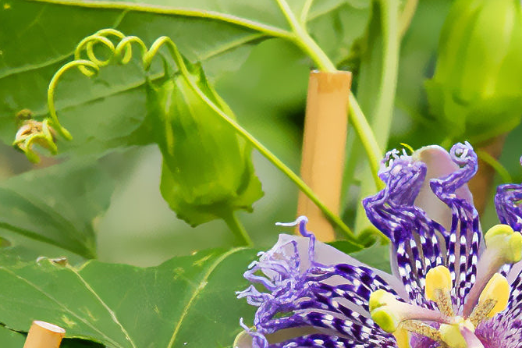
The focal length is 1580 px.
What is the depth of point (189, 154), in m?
0.28
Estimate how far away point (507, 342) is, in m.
0.28
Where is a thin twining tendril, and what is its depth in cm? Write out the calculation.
Position in the image: (123, 52)
Endpoints: (58, 71), (356, 238)
Size in the image = sqrt((356 - 58)^2 + (238 - 71)^2) = 342 px
Real size ≈ 6.3 cm
Distance = focal length * real size / size in the image = 1580 * 6.3 / 342 = 29.1 cm
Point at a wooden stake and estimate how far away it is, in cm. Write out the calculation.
Position in the image: (324, 147)
Endpoints: (317, 237), (329, 71)
Size in the image = sqrt((329 - 317)^2 + (237 - 71)^2) = 166 px
Real size ≈ 3.1 cm
Distance = focal length * real size / size in the image = 1580 * 3.1 / 166 = 29.5 cm
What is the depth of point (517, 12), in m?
0.32
